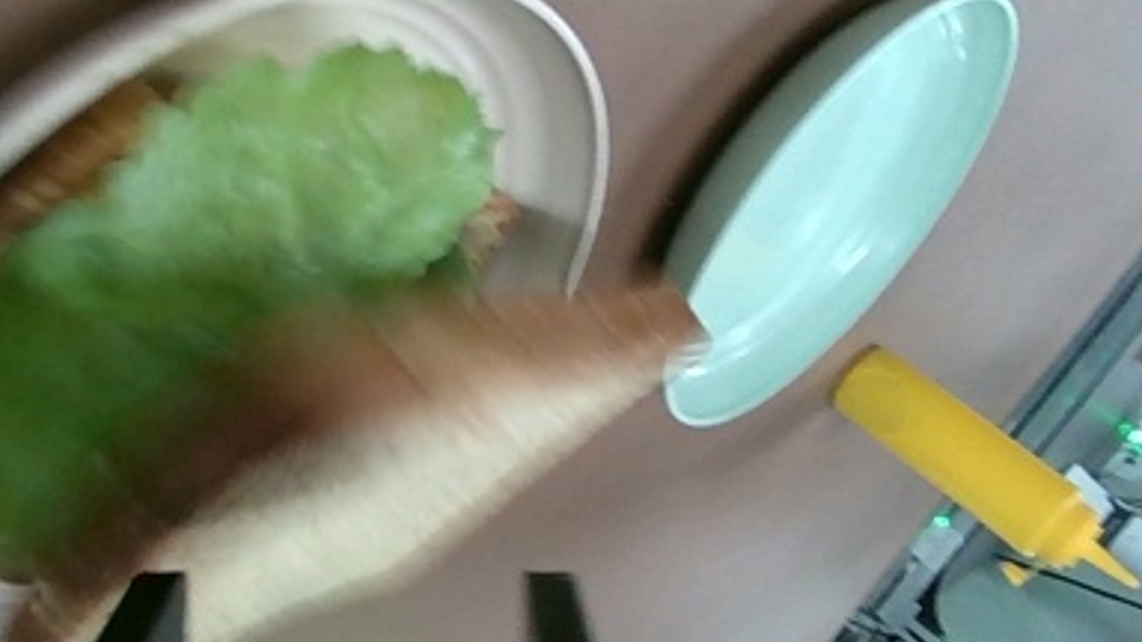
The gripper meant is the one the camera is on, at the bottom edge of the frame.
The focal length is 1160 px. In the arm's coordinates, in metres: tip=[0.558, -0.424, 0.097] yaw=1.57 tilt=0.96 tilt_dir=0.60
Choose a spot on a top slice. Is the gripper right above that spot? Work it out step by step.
Top slice: at (417, 453)
Where the gripper would land: (241, 493)
Gap right in the image ≈ 0.027 m
Gap up in the image ≈ -0.004 m
Image right, in the arm's axes = (cos(yaw), sin(yaw)) = (cos(1.57), sin(1.57)) = (0.001, 1.000)
Image up, in the arm's axes = (-sin(yaw), cos(yaw)) = (-1.000, 0.001)
Move = gap right × image right + gap up × image up = 0.027 × (0.001, 1.000) + (-0.004) × (-1.000, 0.001) = (0.004, 0.027) m
Target = tip + move = (0.558, -0.424) + (0.004, 0.027) = (0.562, -0.397) m
Distance to move = √(0.004² + 0.027²) = 0.027 m
Lined up (within 0.02 m)? 0.027 ≥ 0.02, so no
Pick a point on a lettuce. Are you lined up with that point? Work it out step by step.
Lettuce: at (209, 245)
Where the gripper would land: (241, 493)
Gap right in the image ≈ 0.017 m (measured in the arm's xy plane; from this camera angle, the point appears left of the landing spot)
Gap up in the image ≈ 0.020 m
Image right, in the arm's axes = (cos(yaw), sin(yaw)) = (cos(1.57), sin(1.57)) = (0.001, 1.000)
Image up, in the arm's axes = (-sin(yaw), cos(yaw)) = (-1.000, 0.001)
Move = gap right × image right + gap up × image up = 0.017 × (0.001, 1.000) + 0.020 × (-1.000, 0.001) = (-0.020, 0.017) m
Target = tip + move = (0.558, -0.424) + (-0.020, 0.017) = (0.538, -0.407) m
Distance to move = √((-0.020)² + 0.017²) = 0.026 m
Lined up (within 0.02 m)? 0.026 ≥ 0.02, so no
